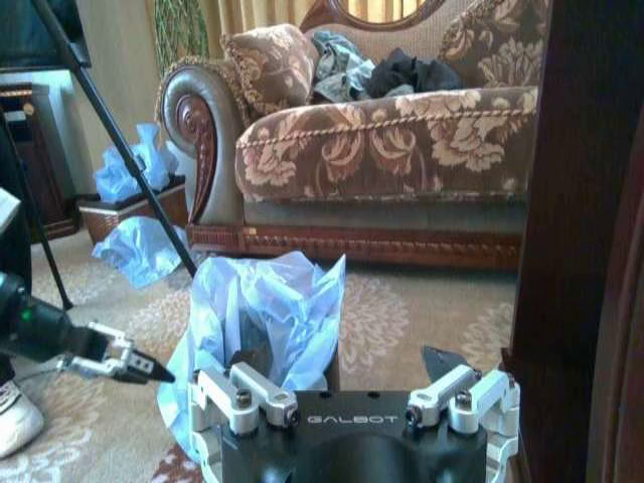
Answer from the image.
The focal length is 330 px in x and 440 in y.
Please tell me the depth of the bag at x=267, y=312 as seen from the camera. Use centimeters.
About 57.6 centimetres.
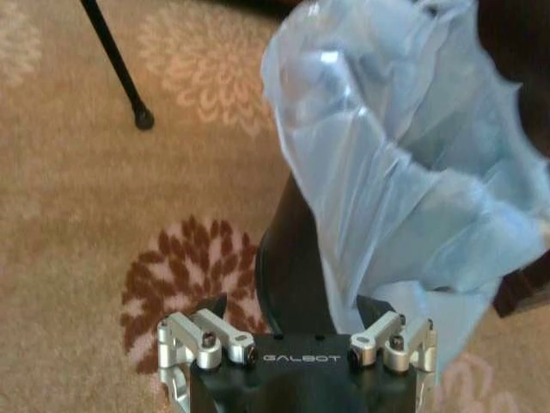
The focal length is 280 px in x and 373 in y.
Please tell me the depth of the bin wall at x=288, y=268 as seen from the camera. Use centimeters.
About 36.6 centimetres.
